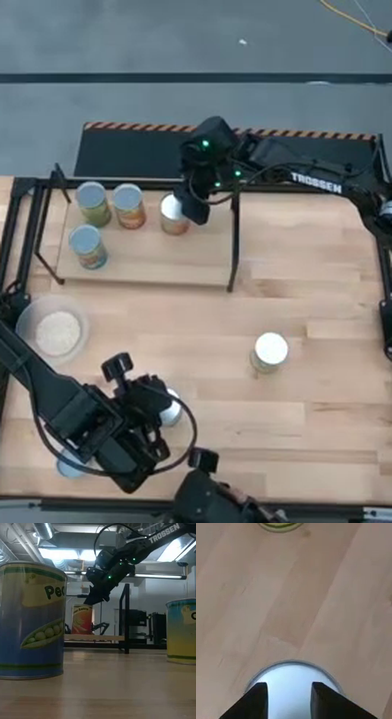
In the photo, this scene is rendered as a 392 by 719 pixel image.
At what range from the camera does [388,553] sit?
1.094 feet

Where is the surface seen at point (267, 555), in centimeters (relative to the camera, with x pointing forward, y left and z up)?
(33.1, 3.2, 7.5)

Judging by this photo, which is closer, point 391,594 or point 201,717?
point 201,717

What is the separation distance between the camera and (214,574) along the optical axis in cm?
32.0

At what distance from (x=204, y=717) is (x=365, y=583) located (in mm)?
216

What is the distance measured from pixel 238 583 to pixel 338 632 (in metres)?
0.121

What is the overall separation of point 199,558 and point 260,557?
0.070 meters

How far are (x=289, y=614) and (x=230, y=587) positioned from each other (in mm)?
73

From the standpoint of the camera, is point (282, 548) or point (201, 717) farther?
point (282, 548)

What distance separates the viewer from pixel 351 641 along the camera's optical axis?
295mm

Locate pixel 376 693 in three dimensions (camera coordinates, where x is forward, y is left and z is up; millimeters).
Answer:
(276, -77, -68)

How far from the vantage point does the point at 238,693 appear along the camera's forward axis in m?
0.271

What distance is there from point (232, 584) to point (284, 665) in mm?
161

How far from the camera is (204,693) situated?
27.0cm

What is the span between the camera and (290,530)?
0.344 meters

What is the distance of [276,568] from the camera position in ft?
1.065

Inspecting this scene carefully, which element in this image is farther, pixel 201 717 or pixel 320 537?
pixel 320 537

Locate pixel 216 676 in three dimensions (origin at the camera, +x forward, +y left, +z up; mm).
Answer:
(276, 78, -56)

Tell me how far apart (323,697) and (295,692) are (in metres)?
0.091

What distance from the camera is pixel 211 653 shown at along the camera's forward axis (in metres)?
0.286

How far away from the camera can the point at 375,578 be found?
32.2cm
